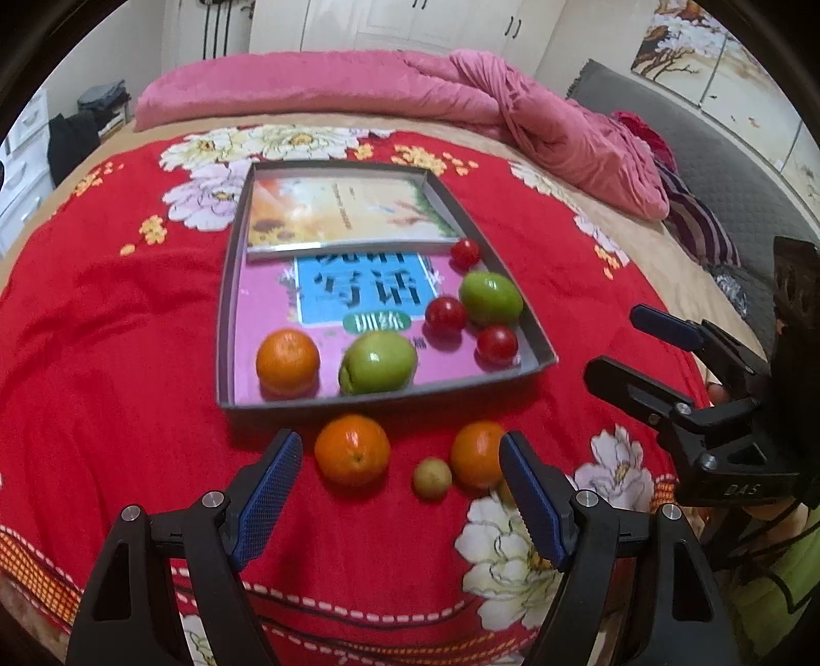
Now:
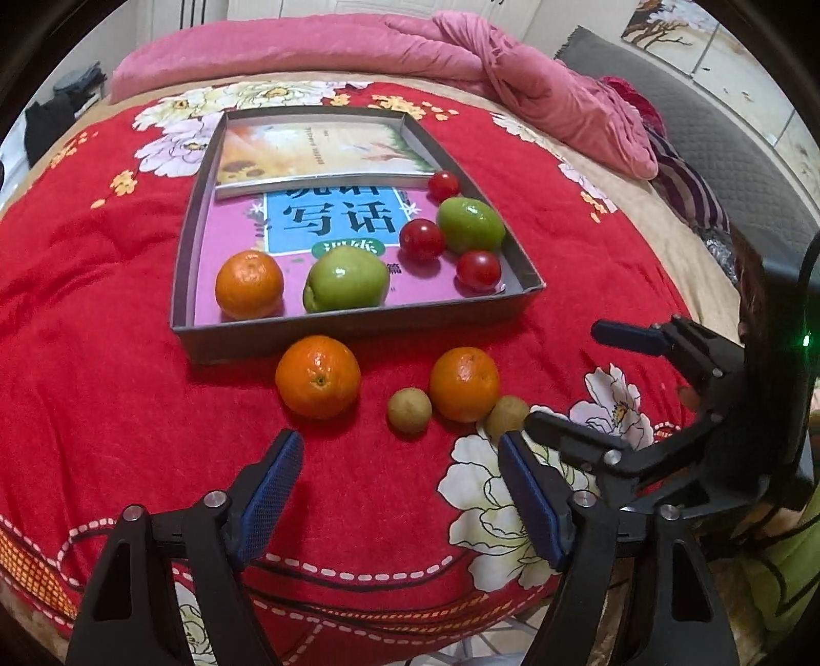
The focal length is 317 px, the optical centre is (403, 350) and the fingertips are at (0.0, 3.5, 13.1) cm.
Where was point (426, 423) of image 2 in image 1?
[446, 490]
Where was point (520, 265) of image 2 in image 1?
[536, 339]
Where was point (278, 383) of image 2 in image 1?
[317, 455]
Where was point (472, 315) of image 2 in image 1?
[491, 390]
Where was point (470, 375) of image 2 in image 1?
[487, 448]
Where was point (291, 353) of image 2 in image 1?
[330, 431]
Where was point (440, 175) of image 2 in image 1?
[462, 243]
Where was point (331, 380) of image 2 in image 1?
[367, 458]
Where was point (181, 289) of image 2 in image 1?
[223, 363]
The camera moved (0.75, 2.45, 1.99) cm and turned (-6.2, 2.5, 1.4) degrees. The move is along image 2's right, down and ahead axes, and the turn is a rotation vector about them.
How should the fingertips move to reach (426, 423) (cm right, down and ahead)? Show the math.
Match in image 1: (446, 490)
Lens distortion: too large to triangulate
Estimated depth ≈ 16.1 cm
Right of the camera = (x - centre x) * depth / focal length = (426 - 403) * 16.1 / 317 = 1.2 cm
Down from the camera = (y - centre y) * depth / focal length = (423 - 350) * 16.1 / 317 = 3.7 cm
From the fingertips = (right, down, depth) - fingertips = (1.2, 3.7, 16.1) - (0.0, 3.5, 13.1) = (1.2, 0.2, 3.0) cm
If I closed now, would that point be between the fingertips? no
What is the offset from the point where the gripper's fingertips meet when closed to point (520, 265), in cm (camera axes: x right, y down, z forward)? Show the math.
Match in image 1: (536, 339)
Lens distortion: too large to triangulate
Estimated depth ≈ 21.3 cm
Right of the camera ≈ 8.5 cm
Down from the camera ≈ -6.2 cm
From the fingertips = (right, down, depth) - fingertips = (8.5, -6.2, 21.3) - (0.0, 3.5, 13.1) = (8.5, -9.7, 8.2) cm
If I closed now, would that point be between the fingertips? no
